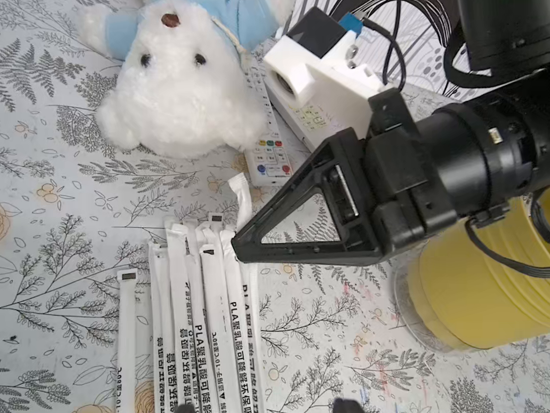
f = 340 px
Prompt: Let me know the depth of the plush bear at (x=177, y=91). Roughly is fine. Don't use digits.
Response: twenty-eight centimetres

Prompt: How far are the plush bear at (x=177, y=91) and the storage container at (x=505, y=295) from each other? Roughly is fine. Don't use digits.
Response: thirty centimetres

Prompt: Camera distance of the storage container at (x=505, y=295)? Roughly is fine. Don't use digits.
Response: twenty-seven centimetres

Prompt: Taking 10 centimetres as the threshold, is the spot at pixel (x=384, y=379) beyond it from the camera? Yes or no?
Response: yes

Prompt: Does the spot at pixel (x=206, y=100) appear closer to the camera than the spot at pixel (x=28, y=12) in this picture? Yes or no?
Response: yes

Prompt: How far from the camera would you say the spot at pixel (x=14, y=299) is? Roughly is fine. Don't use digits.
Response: twenty-three centimetres

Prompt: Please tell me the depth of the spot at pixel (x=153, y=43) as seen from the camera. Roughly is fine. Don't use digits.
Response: twenty-eight centimetres

